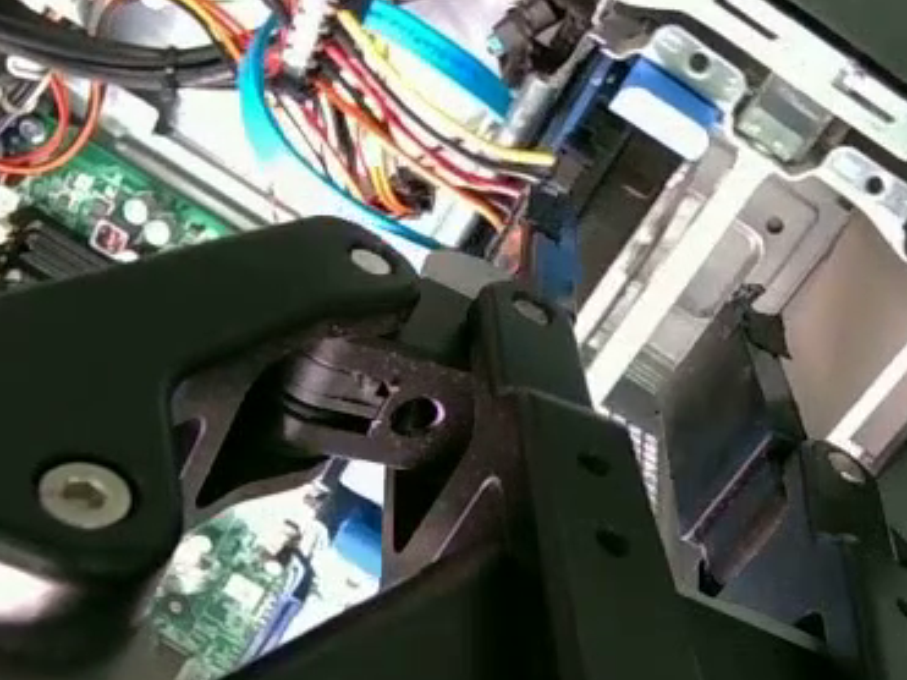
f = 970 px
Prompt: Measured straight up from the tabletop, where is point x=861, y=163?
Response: About 15.8 centimeters.

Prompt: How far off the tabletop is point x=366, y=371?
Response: About 22.6 centimeters.

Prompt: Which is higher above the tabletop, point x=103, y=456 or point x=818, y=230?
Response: Point x=103, y=456.

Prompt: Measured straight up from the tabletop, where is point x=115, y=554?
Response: About 27.1 centimeters.

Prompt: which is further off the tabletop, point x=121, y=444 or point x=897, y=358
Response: Point x=121, y=444.

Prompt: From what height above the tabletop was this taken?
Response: About 32.3 centimeters.

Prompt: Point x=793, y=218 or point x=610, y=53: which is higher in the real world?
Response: Point x=610, y=53.

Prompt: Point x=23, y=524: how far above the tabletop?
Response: About 27.1 centimeters.

